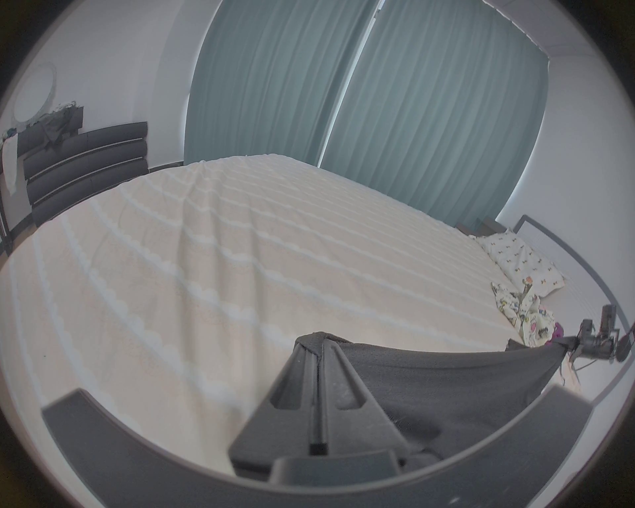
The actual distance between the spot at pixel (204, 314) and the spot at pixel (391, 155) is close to 1544 mm.
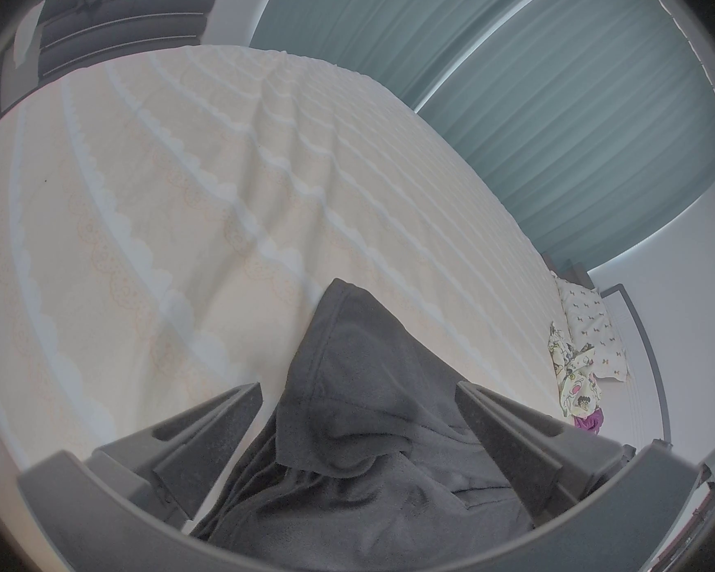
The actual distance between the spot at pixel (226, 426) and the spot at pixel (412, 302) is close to 183 mm.
